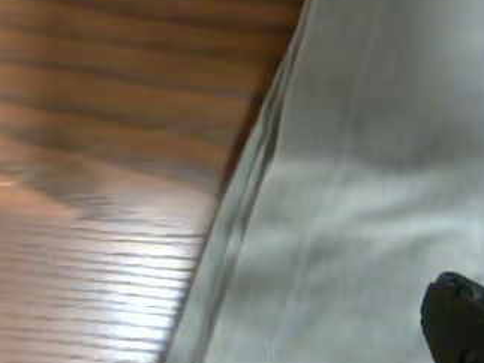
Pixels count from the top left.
1. my fingertips and the cloth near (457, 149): how far apart? (Unit: cm)
It measures 9.7 cm.
